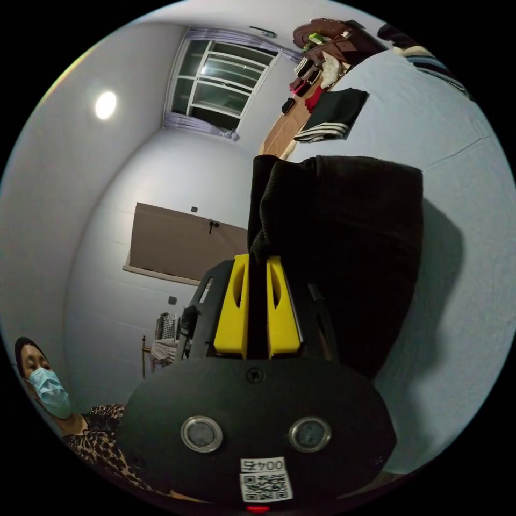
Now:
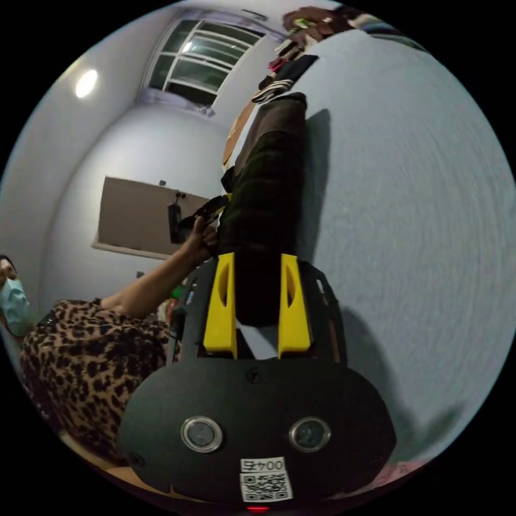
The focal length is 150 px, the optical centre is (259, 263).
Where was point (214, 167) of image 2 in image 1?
[243, 193]
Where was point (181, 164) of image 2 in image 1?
[211, 190]
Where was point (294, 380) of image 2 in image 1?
on the gripper
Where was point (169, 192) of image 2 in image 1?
[202, 221]
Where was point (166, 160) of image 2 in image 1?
[196, 186]
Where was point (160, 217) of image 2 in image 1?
[194, 245]
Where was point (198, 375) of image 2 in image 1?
on the gripper
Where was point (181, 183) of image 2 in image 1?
[213, 211]
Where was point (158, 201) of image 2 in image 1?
[191, 229]
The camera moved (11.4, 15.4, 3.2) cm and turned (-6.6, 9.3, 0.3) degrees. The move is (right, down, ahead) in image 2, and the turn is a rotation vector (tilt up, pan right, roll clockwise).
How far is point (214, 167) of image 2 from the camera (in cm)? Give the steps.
In image 1: (243, 193)
Lens distortion: too large to triangulate
Depth by eye ≈ 251.0 cm
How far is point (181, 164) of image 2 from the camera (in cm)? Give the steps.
In image 1: (211, 190)
Lens distortion: too large to triangulate
Depth by eye ≈ 218.0 cm
